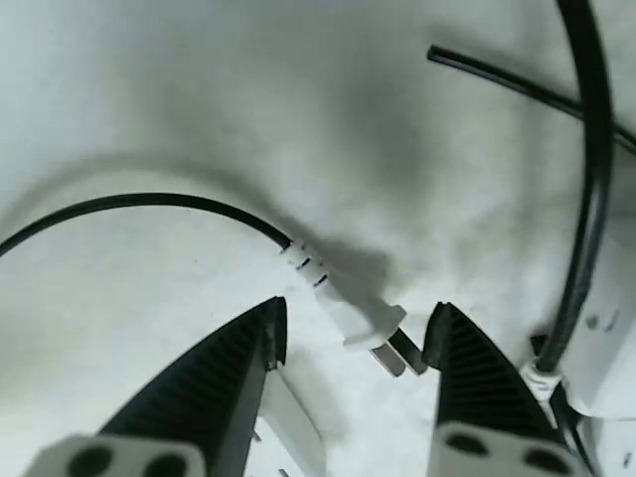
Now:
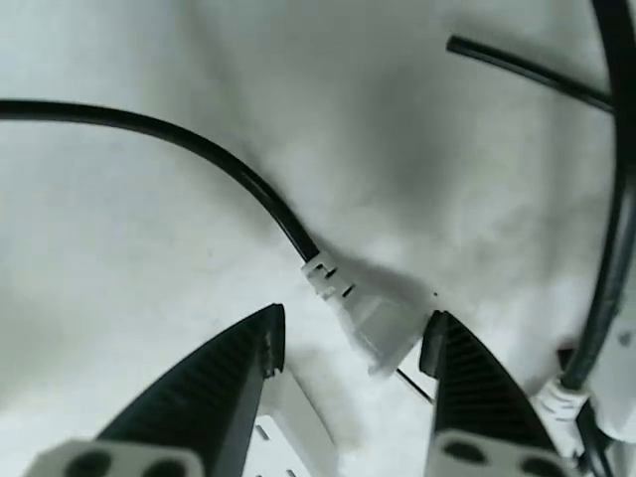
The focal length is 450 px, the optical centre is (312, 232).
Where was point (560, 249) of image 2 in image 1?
[534, 243]
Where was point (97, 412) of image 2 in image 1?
hidden
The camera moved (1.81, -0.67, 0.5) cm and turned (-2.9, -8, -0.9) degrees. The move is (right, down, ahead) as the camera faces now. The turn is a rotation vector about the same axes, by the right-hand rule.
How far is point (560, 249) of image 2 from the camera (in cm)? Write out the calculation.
Match in image 1: (534, 243)
Lens distortion: small
With the camera's turn undone = (534, 243) rotated by (2.9, 8, 0.9) degrees = (618, 224)
Disparity in x = 618 - 560 = 58 px
Pixels from centre = 618 - 312 = 306 px
Depth = (focal length · move right - pixels from centre · move ahead) / disparity = (450 · 1.81 - 306 · 0.5) / 58 = (814.5 - 153) / 58 = 661.5 / 58 = 11.4 cm
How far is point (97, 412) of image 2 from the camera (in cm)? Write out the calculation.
Match in image 1: hidden, so can't triangulate
Depth by eye ≈ 20.3 cm
